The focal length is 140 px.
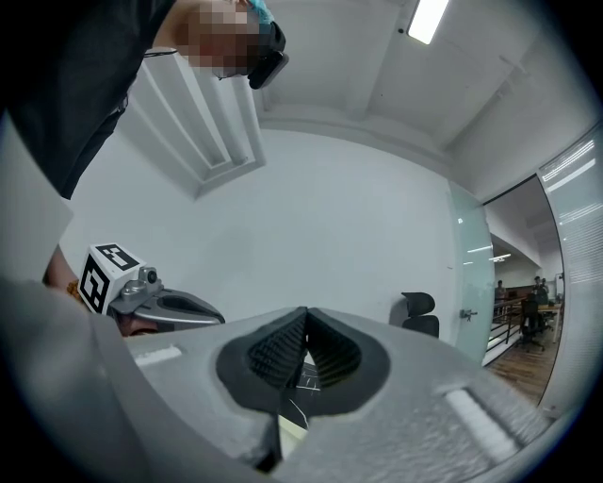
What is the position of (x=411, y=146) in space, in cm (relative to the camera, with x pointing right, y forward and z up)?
(166.7, 166.3, 141.4)

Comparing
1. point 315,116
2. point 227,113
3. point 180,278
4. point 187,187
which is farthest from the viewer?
point 315,116

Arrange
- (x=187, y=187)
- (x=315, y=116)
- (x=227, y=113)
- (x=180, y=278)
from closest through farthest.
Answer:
(x=227, y=113), (x=180, y=278), (x=187, y=187), (x=315, y=116)

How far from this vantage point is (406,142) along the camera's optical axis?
1646mm

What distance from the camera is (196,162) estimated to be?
1.032 metres

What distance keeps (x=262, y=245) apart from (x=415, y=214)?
1.403 meters

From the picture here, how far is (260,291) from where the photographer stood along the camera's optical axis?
0.910 metres

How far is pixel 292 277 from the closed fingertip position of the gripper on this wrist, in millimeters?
869

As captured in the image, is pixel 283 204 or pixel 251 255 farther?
pixel 283 204

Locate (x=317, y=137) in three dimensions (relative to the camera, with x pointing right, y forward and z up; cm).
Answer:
(15.1, 135.6, 109.6)

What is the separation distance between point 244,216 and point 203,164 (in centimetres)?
73.6

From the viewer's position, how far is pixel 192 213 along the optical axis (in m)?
1.050

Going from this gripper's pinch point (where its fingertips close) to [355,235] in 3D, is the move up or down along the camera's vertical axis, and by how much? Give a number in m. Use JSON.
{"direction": "up", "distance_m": 0.077}

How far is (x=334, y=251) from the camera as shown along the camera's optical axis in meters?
1.012

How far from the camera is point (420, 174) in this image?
1.314 metres

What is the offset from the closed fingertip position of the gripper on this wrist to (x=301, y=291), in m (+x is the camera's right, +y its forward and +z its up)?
(0.000, 0.815, -0.306)

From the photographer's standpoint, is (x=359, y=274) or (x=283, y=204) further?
(x=283, y=204)

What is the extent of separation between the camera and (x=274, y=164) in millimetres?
1218

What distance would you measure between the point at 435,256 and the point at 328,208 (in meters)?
1.108

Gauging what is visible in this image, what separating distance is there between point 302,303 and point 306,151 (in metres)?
1.345

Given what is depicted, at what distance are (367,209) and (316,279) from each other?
0.712 m

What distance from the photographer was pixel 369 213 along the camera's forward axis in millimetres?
1115

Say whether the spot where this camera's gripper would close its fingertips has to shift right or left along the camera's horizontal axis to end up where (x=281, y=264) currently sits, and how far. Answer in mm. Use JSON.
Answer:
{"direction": "left", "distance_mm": 144}

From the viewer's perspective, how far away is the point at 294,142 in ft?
4.316

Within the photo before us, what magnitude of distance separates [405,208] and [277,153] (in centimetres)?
133.1

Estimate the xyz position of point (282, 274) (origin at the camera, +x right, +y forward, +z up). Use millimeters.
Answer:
(-142, 949, -249)

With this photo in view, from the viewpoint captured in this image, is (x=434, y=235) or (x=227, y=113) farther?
(x=434, y=235)
